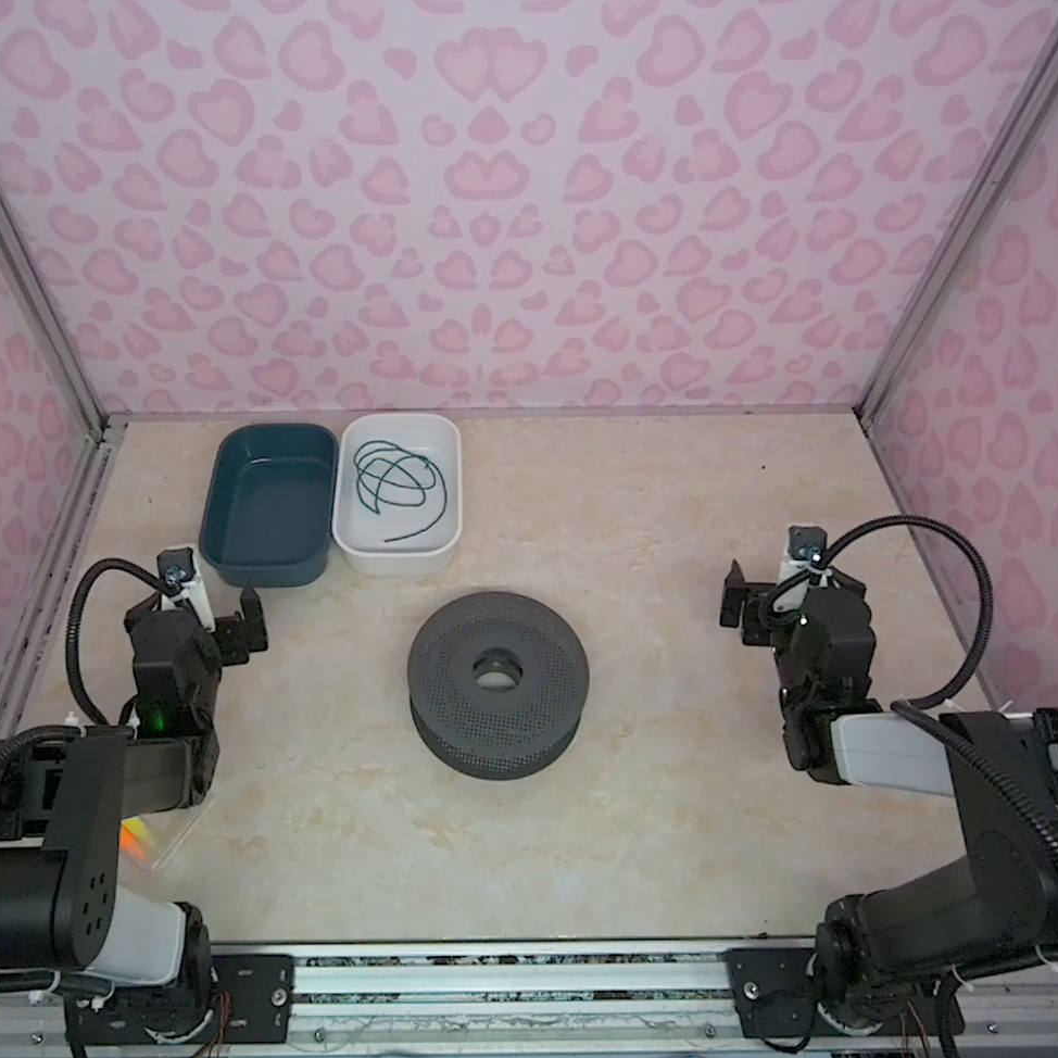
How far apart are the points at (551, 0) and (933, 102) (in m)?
0.451
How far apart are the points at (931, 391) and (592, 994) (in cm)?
89.1
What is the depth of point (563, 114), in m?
0.929
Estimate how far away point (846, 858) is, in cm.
83.2
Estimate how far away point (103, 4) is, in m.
0.838
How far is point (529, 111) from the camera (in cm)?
92.9
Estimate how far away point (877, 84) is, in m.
0.900
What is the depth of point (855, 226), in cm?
103.3
